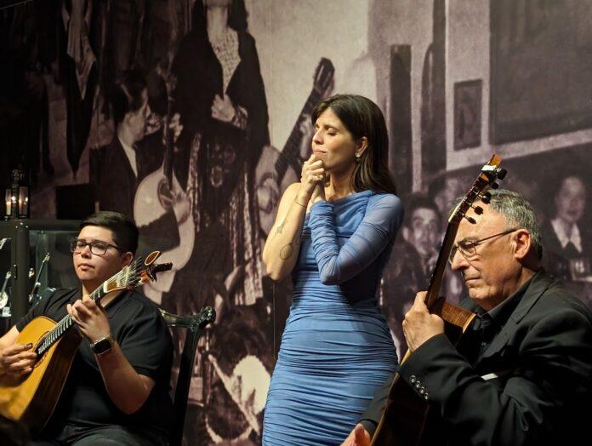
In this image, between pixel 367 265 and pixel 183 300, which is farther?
pixel 183 300

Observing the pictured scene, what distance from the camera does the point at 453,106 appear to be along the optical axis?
11.9ft

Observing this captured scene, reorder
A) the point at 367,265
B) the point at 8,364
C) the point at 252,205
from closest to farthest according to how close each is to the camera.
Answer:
the point at 367,265 → the point at 8,364 → the point at 252,205

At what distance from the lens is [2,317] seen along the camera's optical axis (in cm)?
507

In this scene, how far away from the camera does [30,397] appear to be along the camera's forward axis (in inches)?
124

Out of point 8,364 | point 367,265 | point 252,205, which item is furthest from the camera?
point 252,205

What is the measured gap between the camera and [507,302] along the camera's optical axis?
2.25m

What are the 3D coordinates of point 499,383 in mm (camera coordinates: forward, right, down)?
(2119, 495, 390)

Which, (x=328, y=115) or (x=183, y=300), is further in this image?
(x=183, y=300)

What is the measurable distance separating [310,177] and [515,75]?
3.55 feet

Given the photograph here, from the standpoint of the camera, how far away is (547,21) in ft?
10.9

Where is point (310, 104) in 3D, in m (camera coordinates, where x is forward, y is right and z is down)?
(4.29, 0.07, -0.58)

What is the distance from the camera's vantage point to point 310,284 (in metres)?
2.82

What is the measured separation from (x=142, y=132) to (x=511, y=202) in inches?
131

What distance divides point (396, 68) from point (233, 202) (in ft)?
4.25

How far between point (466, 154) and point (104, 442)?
5.91ft

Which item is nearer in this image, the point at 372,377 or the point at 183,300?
the point at 372,377

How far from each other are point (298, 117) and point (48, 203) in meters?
2.30

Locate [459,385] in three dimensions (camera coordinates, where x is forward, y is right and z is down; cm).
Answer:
(204, 38, 38)

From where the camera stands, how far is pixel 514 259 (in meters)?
2.29

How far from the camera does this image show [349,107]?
2859 mm

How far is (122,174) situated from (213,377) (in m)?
1.42

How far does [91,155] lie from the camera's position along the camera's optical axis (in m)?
5.59
